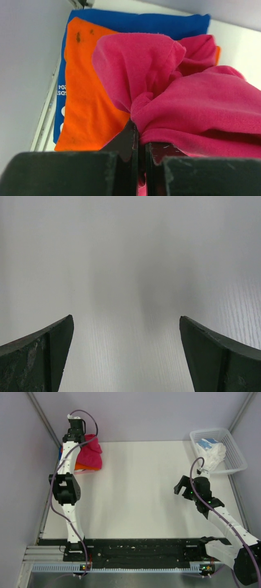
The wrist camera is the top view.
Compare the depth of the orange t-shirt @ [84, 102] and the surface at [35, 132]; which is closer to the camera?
the orange t-shirt @ [84, 102]
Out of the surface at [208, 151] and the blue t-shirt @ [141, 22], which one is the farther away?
the blue t-shirt @ [141, 22]
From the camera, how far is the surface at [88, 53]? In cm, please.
26 centimeters
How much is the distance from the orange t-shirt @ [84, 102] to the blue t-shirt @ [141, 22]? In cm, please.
15 centimeters
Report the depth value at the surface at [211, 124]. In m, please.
0.10 meters
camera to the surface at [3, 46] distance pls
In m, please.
0.29 meters
